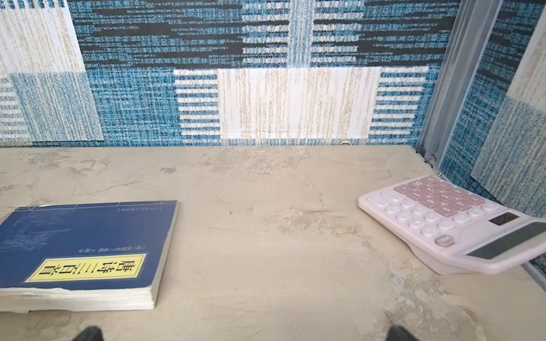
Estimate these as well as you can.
- From where this photo was taken, how far away is point (261, 242)?
- around 29.2 centimetres
- From where this photo was taken, how far away is point (53, 145)?
- around 48.4 centimetres
- How far off is point (398, 262) from whoever took this picture?
- around 28.3 centimetres
- Judging from the image, how far is point (261, 242) from point (10, 23)?
- around 48.1 centimetres
